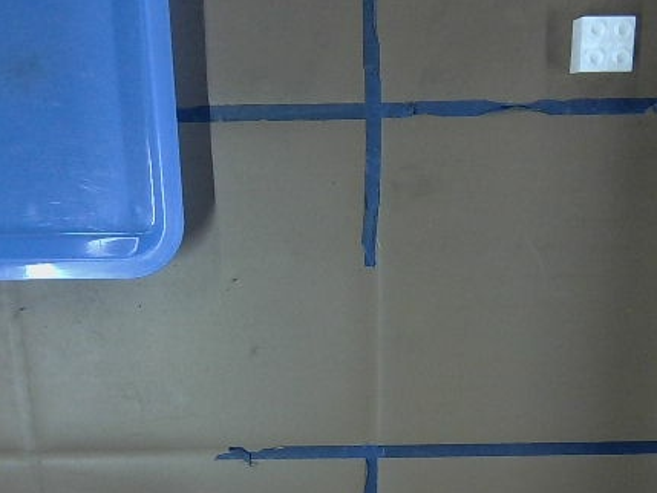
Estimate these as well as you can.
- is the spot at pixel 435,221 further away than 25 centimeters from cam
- Yes.
